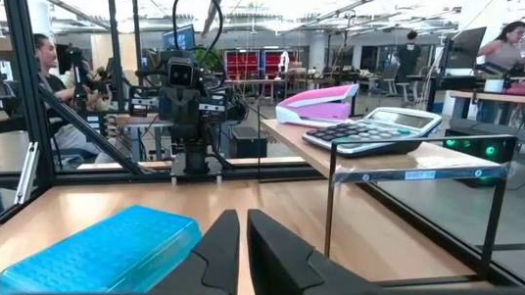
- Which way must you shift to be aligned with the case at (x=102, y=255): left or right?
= left
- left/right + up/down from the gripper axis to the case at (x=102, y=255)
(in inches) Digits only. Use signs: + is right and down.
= -5.5, 6.2
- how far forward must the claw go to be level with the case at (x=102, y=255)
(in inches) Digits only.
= 8.0
